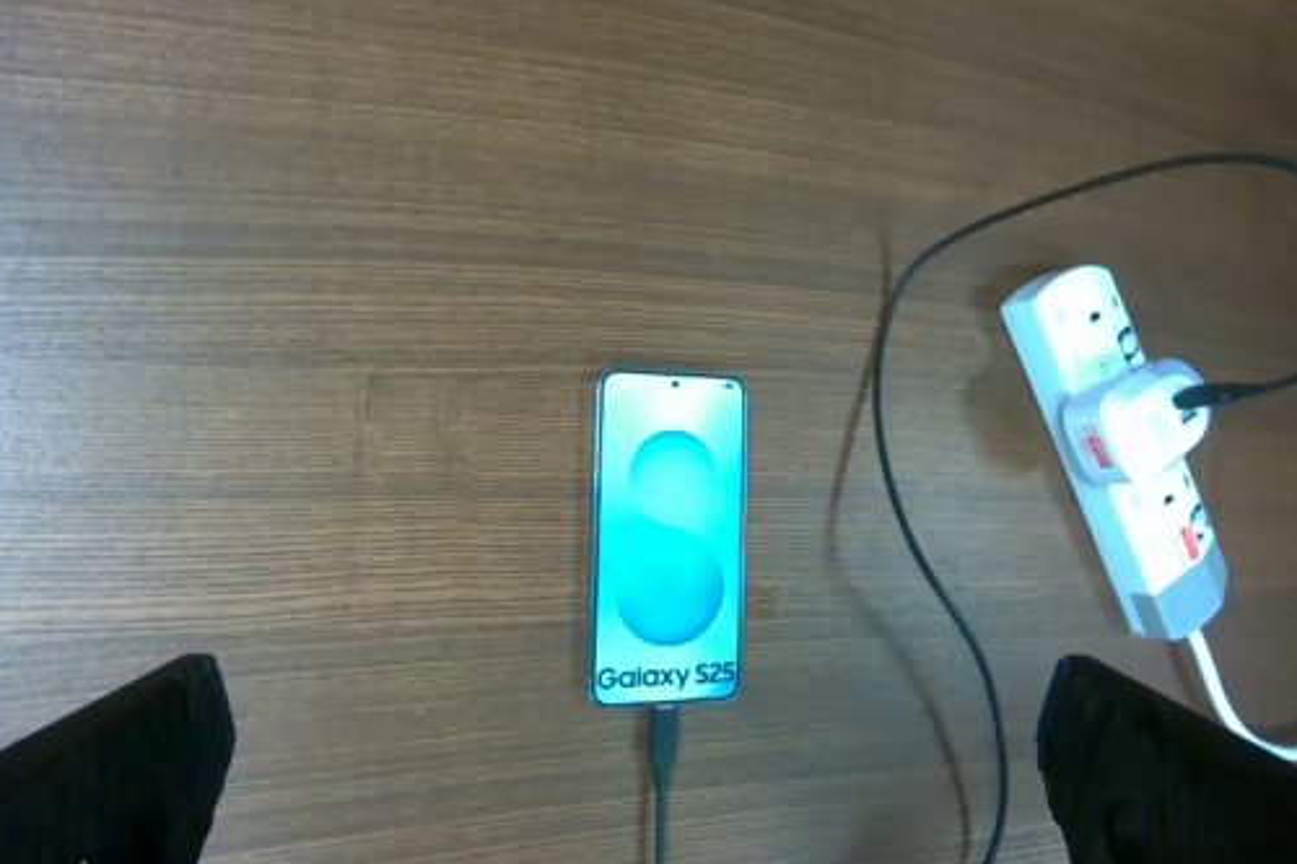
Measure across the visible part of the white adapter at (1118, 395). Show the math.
Physical span ~ 20.6 cm
Opposite edges: (1068, 271), (1209, 617)
Span in the image = sqrt((1209 - 1068)**2 + (617 - 271)**2) = 374 px
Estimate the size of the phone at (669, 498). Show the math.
Physical span ~ 14.4 cm
Opposite edges: (665, 700), (672, 373)
Span in the image = sqrt((672 - 665)**2 + (700 - 373)**2) = 327 px
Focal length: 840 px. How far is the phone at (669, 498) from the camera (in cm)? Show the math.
Depth = focal length * physical span / span in the image = 840 * 14.4 / 327 = 37.0 cm
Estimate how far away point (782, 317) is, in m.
0.41
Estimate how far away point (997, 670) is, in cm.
43.7
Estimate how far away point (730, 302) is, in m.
0.40
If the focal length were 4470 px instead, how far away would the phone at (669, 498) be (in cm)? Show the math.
Depth = focal length * physical span / span in the image = 4470 * 14.4 / 327 = 196.8 cm
